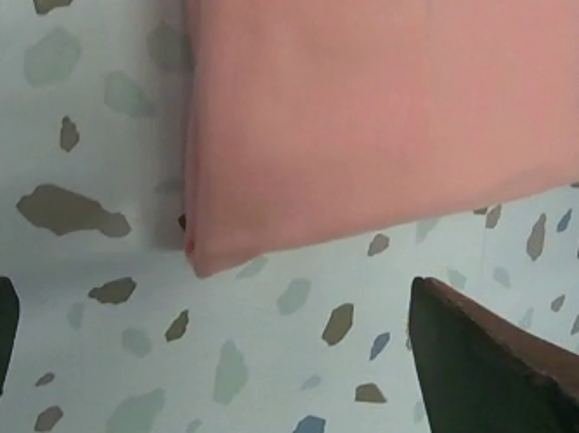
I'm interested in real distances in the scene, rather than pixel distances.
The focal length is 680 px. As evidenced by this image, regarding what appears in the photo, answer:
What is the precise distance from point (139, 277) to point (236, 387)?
0.055m

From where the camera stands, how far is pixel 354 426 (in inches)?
10.26

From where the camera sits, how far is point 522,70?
23.1cm

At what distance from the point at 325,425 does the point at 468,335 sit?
0.150 metres

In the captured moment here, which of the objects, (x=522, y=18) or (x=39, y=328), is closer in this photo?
(x=39, y=328)

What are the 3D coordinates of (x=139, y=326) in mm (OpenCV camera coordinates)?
(-43, 32, 195)

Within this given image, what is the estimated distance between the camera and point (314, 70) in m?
0.179

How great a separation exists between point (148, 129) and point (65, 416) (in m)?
0.084

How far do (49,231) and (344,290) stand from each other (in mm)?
107

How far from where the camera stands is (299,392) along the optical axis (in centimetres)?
23.9

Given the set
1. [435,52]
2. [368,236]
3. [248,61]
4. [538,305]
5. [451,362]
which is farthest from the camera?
[538,305]

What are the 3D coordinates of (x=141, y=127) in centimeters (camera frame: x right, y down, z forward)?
(-4.0, -2.4, 17.8)

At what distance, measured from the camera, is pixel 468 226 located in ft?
0.877

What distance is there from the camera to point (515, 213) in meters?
0.282

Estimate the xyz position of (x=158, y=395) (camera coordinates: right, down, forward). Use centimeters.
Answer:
(-4.0, 5.4, 20.5)

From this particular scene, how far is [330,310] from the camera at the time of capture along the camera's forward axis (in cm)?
23.7

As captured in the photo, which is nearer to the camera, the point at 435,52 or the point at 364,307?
the point at 435,52

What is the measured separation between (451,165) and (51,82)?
12.6 cm

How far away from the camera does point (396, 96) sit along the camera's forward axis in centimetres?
20.1

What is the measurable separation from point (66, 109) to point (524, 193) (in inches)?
6.46

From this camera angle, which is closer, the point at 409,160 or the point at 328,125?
the point at 328,125

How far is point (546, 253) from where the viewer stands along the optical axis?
11.94 inches

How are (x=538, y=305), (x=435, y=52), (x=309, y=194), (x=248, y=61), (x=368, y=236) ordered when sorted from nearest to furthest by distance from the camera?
1. (x=248, y=61)
2. (x=309, y=194)
3. (x=435, y=52)
4. (x=368, y=236)
5. (x=538, y=305)
